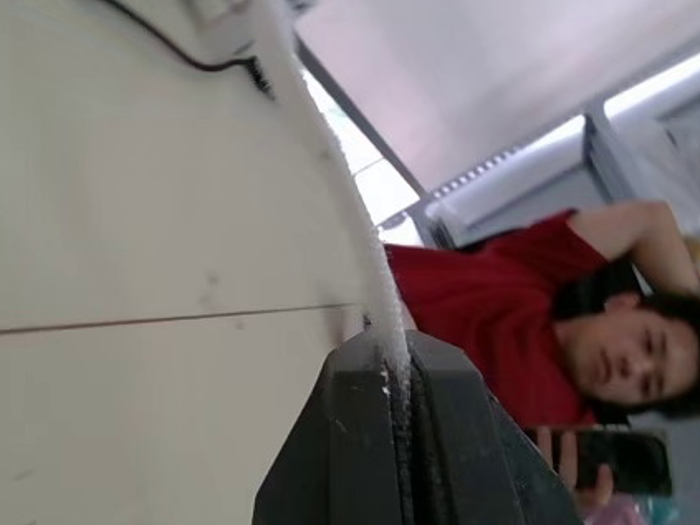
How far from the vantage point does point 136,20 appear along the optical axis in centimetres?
33.4

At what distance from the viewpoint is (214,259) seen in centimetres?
27.9

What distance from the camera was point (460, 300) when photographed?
93.8 cm

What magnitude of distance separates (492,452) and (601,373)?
1.014 m

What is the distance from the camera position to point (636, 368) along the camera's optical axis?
99.0 centimetres

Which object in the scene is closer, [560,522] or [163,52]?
[560,522]

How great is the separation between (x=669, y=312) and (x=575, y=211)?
226 mm

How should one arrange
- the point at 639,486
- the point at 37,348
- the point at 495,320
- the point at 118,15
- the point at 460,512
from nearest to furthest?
1. the point at 460,512
2. the point at 37,348
3. the point at 118,15
4. the point at 639,486
5. the point at 495,320

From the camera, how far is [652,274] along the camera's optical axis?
1118mm

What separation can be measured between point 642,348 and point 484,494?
103.4 centimetres

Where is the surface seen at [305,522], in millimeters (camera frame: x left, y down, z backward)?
(4, 25, -62)

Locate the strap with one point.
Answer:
(331, 158)

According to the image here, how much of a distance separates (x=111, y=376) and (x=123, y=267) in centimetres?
4.5

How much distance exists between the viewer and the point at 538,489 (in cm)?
6.5

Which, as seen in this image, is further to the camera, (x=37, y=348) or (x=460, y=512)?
(x=37, y=348)

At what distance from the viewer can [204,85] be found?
0.387m

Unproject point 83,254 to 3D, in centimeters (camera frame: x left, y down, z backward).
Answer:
(8.0, -0.2, -19.4)

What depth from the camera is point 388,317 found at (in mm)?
86
